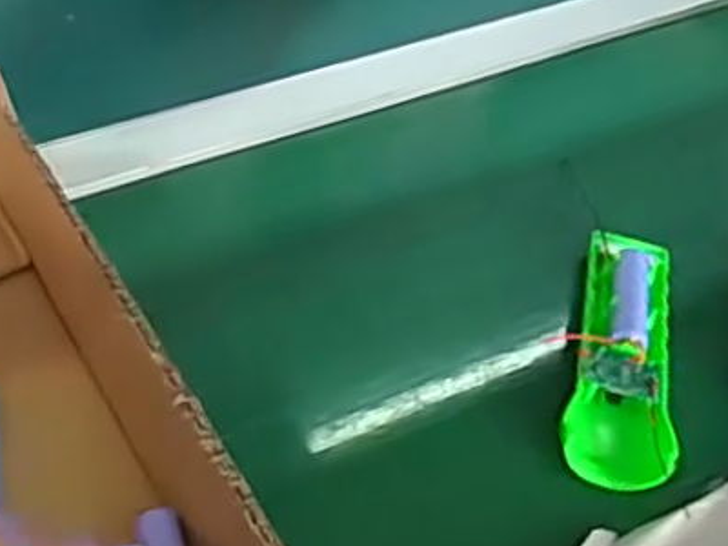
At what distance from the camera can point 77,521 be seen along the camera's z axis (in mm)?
425

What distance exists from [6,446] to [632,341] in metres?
0.314

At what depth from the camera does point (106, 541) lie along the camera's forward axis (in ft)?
1.378

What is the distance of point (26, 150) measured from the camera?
45.7 centimetres

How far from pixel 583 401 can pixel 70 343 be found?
252mm

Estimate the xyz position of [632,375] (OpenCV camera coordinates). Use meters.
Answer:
(0.131, 0.051, 0.538)

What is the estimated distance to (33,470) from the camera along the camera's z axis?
17.34 inches

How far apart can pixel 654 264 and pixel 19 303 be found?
1.123ft

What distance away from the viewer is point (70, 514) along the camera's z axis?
1.401 ft

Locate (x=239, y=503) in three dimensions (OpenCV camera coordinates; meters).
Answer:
(-0.044, 0.081, 0.366)

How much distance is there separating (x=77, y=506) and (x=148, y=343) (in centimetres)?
8.6

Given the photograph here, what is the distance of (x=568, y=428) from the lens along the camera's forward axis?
517 millimetres

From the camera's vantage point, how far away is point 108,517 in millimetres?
425

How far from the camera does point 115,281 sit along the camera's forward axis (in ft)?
1.372

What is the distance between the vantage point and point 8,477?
0.436 meters

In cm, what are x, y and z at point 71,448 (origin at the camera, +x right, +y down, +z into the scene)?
(-12.8, 7.8, 44.8)

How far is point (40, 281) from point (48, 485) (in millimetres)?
107
